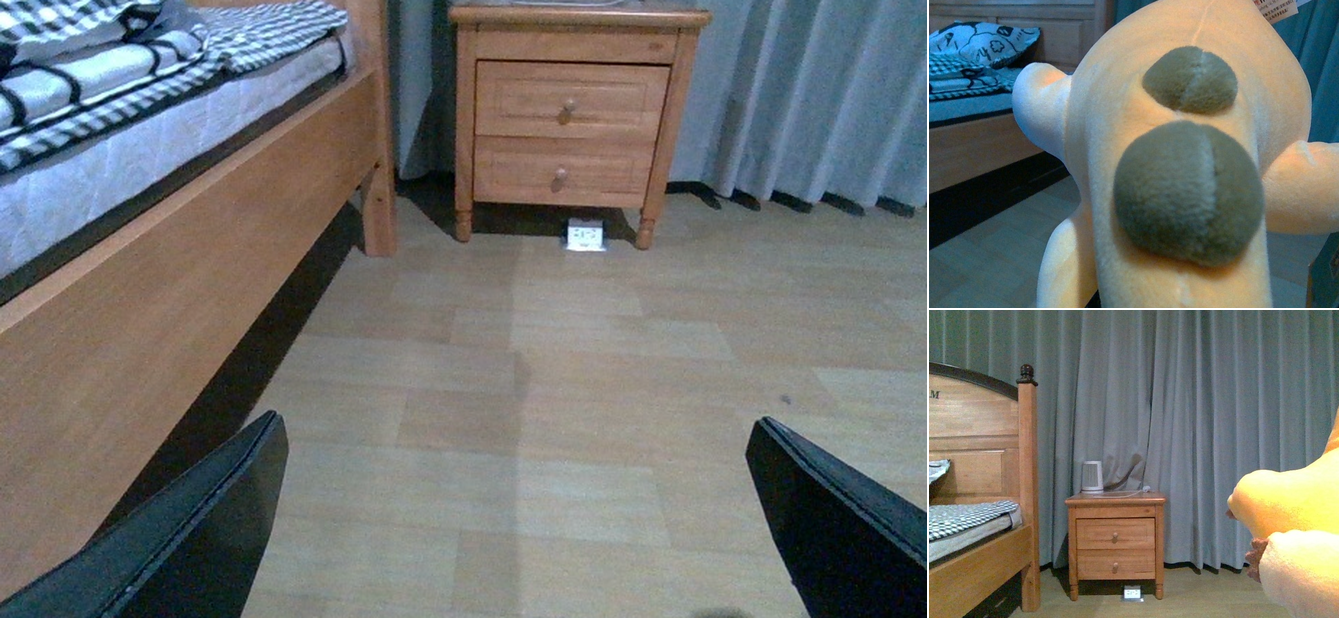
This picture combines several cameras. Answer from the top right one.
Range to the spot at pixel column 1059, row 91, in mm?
118 mm.
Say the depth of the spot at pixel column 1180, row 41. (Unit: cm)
9.2 cm.
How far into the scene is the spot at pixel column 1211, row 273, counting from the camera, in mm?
60 mm.
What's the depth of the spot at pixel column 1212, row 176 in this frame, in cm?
6.0 cm.
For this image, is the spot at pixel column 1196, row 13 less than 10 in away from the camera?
Yes.
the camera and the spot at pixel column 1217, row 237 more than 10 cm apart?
No.
